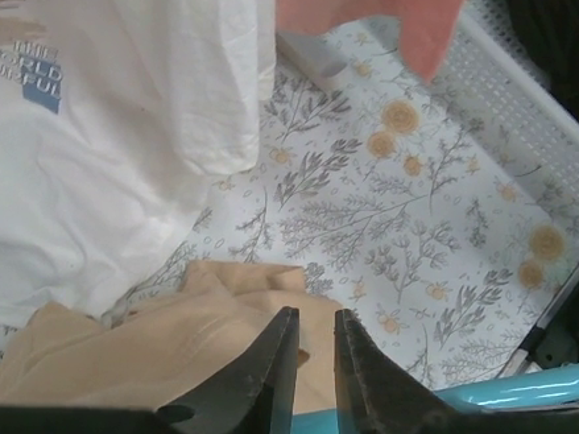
Query: Given the surface at [27, 90] and the surface at [315, 50], return the one farther from the camera.
(A) the surface at [27, 90]
(B) the surface at [315, 50]
Result: (B)
Query: I want to know how far the surface at [524, 202] is from the camera.
(A) 21.0 inches
(B) 29.4 inches
Result: (A)
Query: Quick one: depth of the surface at [326, 391]?
(A) 17.2 inches
(B) 35.4 inches
(C) 8.4 inches
(D) 4.1 inches
Result: (A)
Query: What depth does the camera see the surface at [29, 145] at?
(A) 5.7 inches
(B) 18.2 inches
(C) 10.2 inches
Result: (B)
Query: Give me the range from the camera to the surface at [205, 186].
(A) 12.5 inches
(B) 8.2 inches
(C) 18.8 inches
Result: (C)
